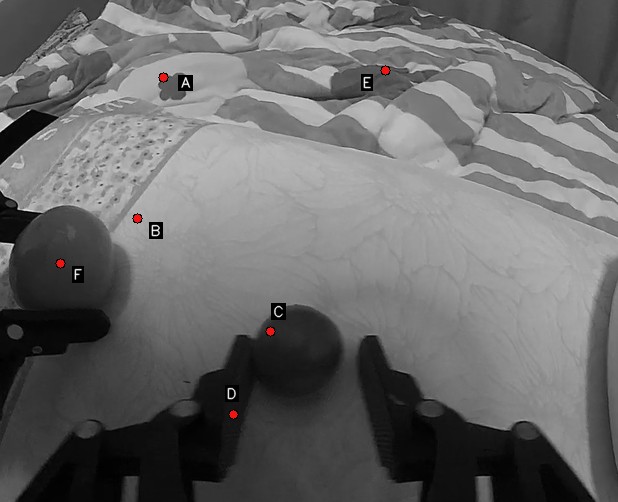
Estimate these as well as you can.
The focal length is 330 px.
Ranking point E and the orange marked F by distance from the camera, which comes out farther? point E
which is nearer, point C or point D point D
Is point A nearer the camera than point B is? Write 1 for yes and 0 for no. 0
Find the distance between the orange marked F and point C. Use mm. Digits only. 92
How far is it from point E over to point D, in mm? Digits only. 610
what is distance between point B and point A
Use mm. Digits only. 536
